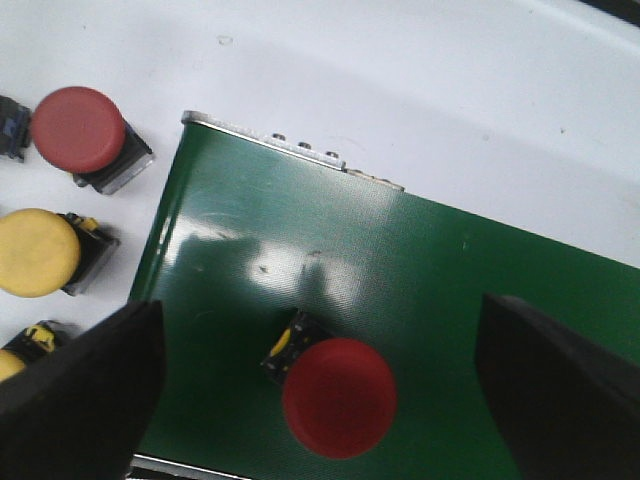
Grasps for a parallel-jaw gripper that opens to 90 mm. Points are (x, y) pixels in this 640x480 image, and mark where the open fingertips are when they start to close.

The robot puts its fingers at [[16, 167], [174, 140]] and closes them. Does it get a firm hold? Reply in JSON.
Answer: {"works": true}

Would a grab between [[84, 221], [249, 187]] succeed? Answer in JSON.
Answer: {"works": false, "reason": "misses"}

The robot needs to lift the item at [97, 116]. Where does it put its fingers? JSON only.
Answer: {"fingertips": [[51, 189], [138, 99]]}

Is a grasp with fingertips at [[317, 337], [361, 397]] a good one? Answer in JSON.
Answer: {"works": false, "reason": "too_narrow"}

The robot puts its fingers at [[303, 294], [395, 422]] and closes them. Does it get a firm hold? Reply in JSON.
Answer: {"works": true}

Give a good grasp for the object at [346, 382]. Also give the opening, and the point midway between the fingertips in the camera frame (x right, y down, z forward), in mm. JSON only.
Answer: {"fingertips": [[261, 430], [388, 328]], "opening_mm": 62, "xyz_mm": [2, 62, 191]}

